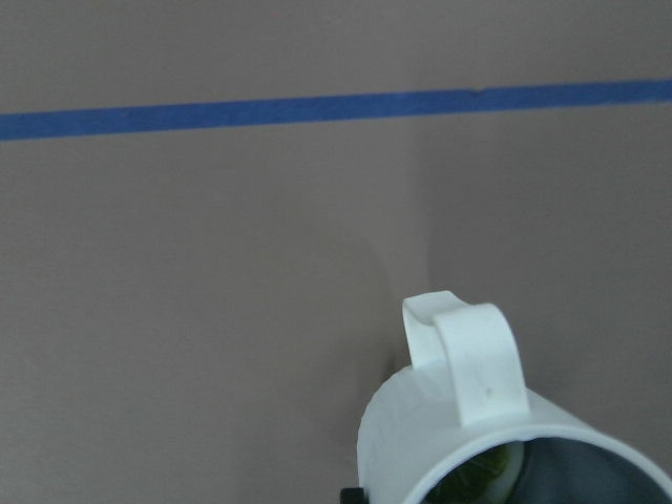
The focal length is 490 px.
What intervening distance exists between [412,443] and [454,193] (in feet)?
0.38

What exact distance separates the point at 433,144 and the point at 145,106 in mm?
119

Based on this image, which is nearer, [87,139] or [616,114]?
[87,139]

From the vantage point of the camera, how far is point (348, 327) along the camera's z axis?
21.8 centimetres

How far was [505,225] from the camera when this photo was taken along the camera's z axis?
0.22m

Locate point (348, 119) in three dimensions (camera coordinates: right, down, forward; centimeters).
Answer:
(0.5, -5.7, 20.5)

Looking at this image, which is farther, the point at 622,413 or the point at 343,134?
the point at 622,413

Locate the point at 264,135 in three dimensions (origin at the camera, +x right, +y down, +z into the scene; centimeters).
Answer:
(-3.0, -4.9, 20.1)

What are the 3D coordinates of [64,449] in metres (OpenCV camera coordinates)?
(-0.116, 0.083, 0.208)

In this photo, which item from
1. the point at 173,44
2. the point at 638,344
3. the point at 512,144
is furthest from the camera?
the point at 638,344

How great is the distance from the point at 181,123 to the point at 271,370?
11.1cm

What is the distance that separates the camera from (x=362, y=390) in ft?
0.73

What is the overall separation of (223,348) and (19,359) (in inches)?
3.24

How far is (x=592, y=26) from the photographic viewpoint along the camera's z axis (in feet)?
0.70

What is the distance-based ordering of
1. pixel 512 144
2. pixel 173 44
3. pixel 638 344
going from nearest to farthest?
1. pixel 173 44
2. pixel 512 144
3. pixel 638 344

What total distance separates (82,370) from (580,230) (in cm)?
22.9

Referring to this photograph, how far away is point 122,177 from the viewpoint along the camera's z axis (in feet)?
0.64

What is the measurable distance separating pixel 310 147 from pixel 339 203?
0.087ft

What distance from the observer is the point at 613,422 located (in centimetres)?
24.3

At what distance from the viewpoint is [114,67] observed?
0.19 m

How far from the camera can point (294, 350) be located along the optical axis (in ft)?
0.71

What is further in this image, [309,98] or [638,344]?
[638,344]

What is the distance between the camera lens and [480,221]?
0.720 feet
